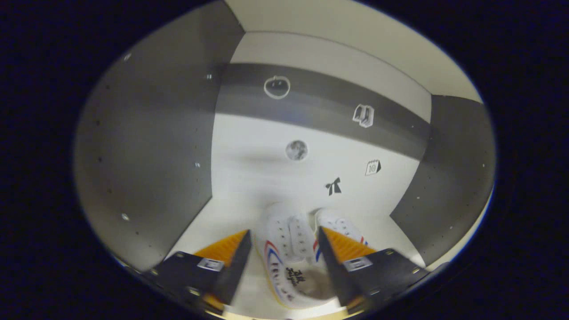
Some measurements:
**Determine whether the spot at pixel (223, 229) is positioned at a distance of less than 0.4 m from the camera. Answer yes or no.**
yes

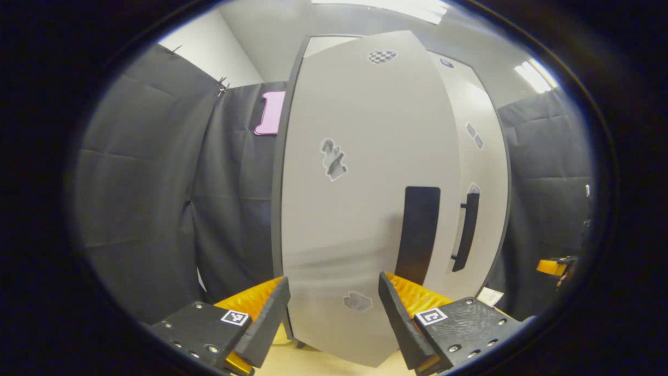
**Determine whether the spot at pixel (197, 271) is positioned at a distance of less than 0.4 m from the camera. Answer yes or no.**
no

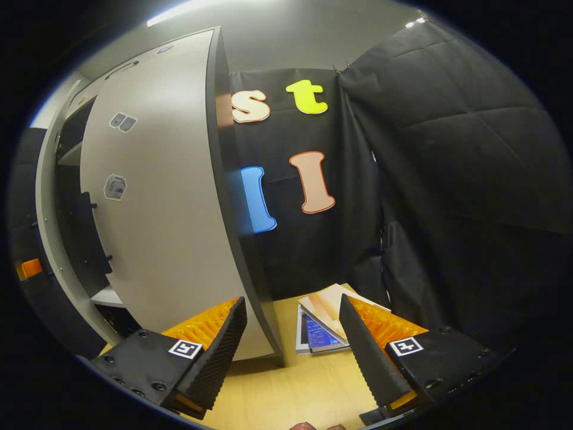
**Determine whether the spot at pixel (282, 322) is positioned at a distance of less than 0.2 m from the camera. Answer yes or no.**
no

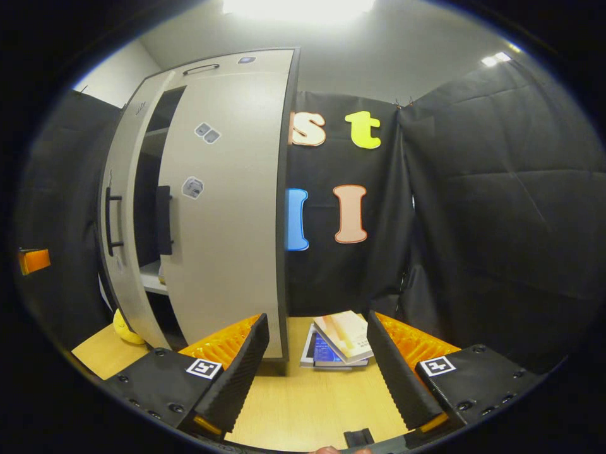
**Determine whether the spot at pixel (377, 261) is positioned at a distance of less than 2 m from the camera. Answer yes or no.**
yes

